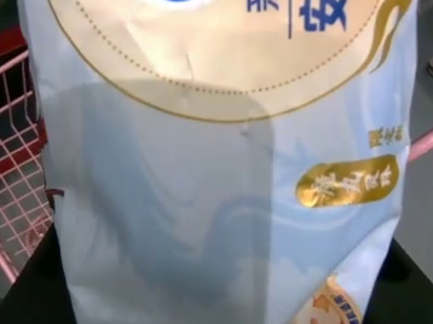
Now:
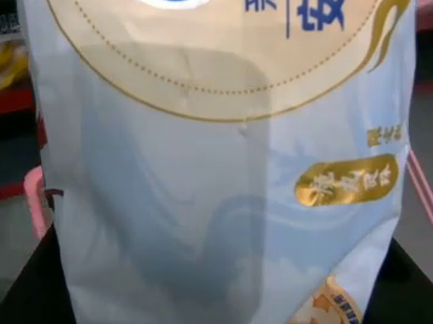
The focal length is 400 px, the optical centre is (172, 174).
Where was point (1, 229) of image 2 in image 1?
out of view
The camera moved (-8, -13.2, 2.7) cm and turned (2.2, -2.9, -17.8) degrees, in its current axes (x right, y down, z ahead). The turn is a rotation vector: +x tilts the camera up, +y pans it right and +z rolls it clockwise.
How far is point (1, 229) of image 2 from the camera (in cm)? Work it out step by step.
In image 1: out of view, so can't triangulate
Depth ≈ 110.0 cm
